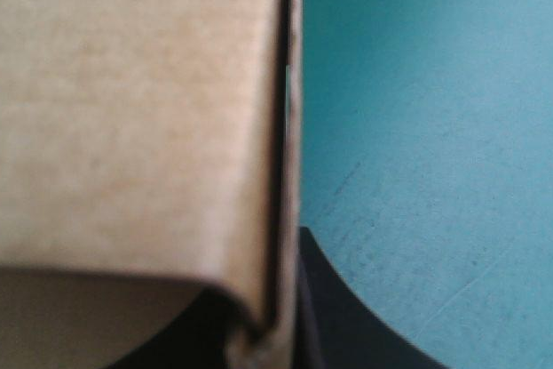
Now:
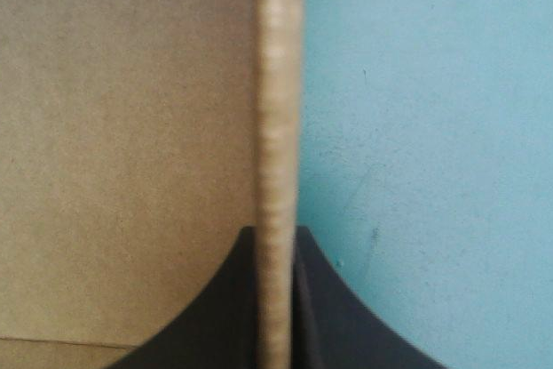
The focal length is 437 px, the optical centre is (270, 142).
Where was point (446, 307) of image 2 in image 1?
out of view
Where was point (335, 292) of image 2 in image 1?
on the gripper
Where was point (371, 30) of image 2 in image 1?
out of view
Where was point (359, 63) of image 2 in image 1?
out of view
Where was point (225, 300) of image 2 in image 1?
on the gripper
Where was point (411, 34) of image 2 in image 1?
out of view
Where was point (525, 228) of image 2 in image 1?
out of view
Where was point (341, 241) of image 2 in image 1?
out of view
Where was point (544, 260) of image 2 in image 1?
out of view
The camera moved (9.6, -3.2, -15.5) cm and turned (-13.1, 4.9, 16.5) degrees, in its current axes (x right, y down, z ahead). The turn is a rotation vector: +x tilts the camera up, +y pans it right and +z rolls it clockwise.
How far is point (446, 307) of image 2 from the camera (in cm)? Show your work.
In image 1: out of view, so can't triangulate
Depth ~ 34.4 cm
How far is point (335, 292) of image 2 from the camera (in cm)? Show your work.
In image 1: it moves with the camera, so can't triangulate
Depth ~ 8.7 cm
